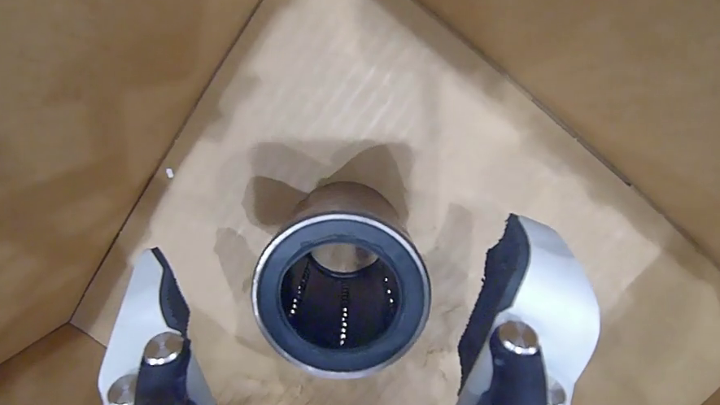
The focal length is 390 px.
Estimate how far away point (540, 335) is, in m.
0.084
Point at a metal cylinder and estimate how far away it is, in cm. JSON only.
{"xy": [360, 266], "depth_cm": 17.6}
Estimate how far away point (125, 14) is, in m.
0.094
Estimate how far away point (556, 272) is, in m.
0.089
